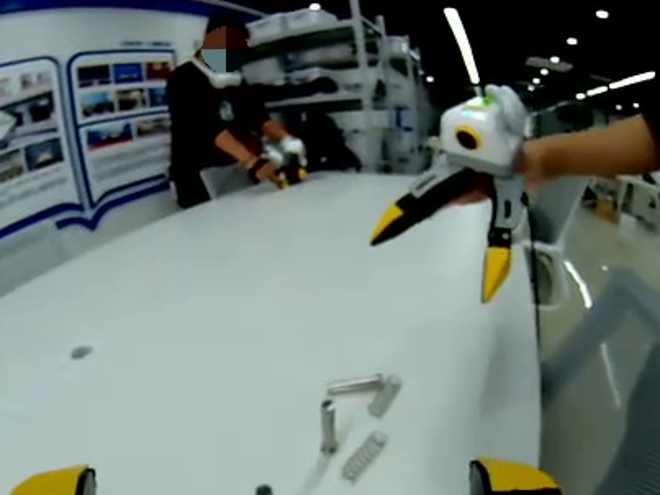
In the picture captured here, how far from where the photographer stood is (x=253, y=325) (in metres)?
0.473

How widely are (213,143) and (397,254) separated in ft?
3.375

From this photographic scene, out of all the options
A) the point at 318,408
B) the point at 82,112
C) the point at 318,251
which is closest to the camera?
the point at 318,408

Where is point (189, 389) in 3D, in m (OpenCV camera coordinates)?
(-0.159, 0.159, 0.347)

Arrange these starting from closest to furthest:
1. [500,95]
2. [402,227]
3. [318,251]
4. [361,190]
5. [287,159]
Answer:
[500,95] < [402,227] < [318,251] < [361,190] < [287,159]

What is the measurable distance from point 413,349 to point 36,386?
0.523m

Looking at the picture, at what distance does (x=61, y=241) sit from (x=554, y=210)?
5.433 feet

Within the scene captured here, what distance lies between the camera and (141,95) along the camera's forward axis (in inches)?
83.78

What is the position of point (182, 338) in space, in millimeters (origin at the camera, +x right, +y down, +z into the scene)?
(-207, 125, 446)

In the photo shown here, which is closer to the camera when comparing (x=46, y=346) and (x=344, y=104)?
(x=46, y=346)

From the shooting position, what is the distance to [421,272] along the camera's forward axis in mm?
618

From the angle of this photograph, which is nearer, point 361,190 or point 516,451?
point 516,451

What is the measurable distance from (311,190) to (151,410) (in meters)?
1.195

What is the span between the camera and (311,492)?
0.749ft

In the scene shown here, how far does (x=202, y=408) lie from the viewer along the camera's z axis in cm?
31.8

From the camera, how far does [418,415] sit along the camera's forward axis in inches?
12.07

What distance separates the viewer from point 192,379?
0.363 meters

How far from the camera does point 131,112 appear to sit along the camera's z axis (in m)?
2.084

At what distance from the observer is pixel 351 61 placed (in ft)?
9.745

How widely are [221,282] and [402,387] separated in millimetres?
397

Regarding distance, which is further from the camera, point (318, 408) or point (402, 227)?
point (402, 227)

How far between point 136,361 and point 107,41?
2481 millimetres

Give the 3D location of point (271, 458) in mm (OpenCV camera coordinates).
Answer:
(-48, 184, 262)
